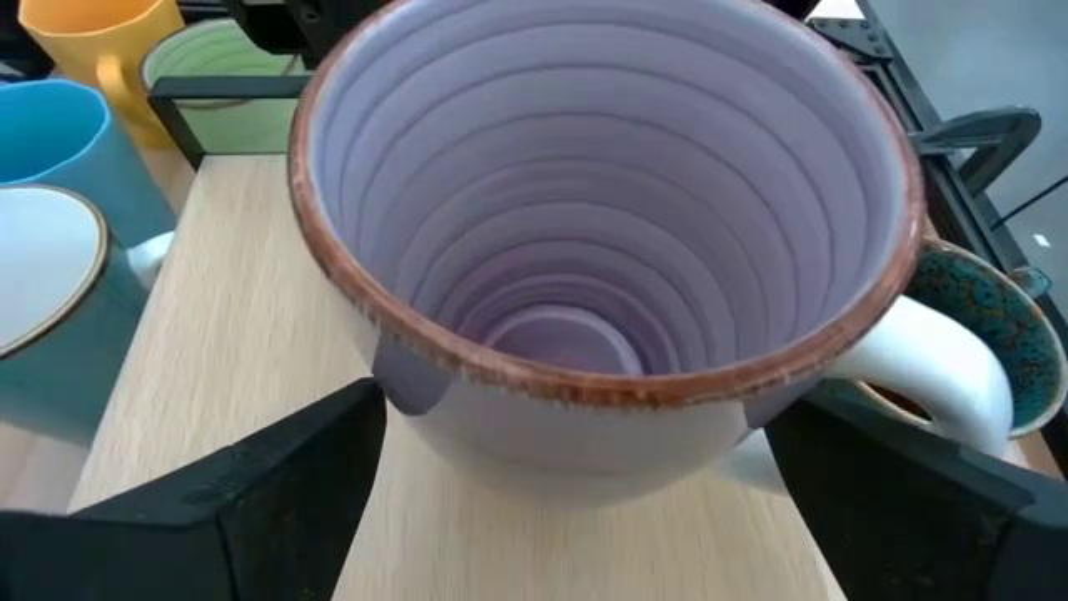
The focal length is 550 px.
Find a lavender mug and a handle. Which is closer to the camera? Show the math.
Lavender mug: at (606, 189), depth ≈ 12.5 cm
Handle: at (146, 256), depth ≈ 24.1 cm
Depths: 12.5 < 24.1
Closer: lavender mug
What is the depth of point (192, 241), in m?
0.190
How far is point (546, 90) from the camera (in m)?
0.110
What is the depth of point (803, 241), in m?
0.094
